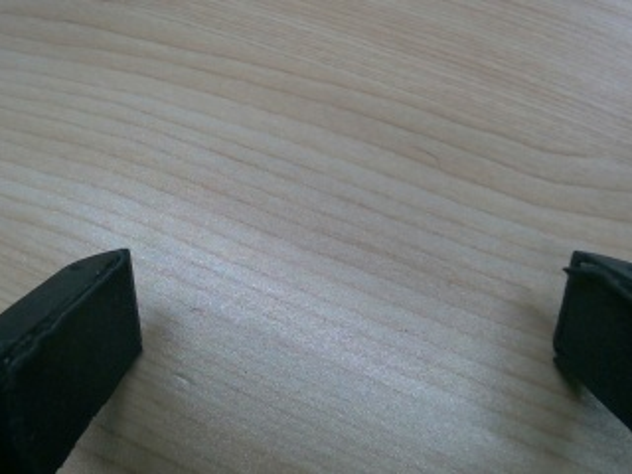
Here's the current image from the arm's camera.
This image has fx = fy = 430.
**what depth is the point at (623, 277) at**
The depth is 2.8 inches.

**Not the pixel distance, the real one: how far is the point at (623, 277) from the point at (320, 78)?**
It comes to 3.7 inches.

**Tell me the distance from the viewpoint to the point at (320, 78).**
Maybe 5.1 inches.

